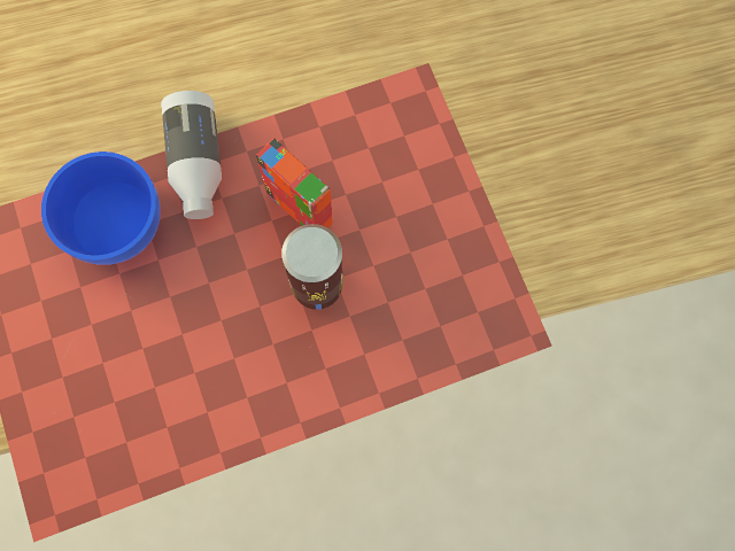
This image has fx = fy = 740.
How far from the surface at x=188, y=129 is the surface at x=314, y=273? 23 cm
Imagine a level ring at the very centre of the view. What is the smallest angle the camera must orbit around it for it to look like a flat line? 76 degrees
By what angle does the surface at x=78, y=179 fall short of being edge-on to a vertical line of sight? 12 degrees
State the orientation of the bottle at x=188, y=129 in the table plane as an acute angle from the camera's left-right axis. 82 degrees
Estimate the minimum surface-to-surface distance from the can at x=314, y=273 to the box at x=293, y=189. 2 cm
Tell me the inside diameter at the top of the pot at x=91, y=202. 10 cm
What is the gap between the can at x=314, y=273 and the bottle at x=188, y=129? 10 cm
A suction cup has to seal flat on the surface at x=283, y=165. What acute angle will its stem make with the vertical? 0 degrees
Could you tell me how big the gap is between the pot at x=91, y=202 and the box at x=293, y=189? 11 cm
